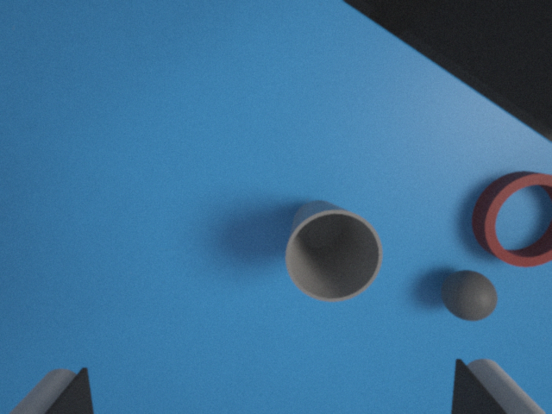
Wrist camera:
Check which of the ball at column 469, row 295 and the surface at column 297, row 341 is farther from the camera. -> surface at column 297, row 341
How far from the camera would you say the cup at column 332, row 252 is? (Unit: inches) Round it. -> 14
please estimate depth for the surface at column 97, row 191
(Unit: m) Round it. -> 0.36
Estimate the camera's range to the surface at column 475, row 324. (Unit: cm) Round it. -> 40
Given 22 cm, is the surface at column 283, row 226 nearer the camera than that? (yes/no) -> no
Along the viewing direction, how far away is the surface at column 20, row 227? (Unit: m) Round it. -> 0.37
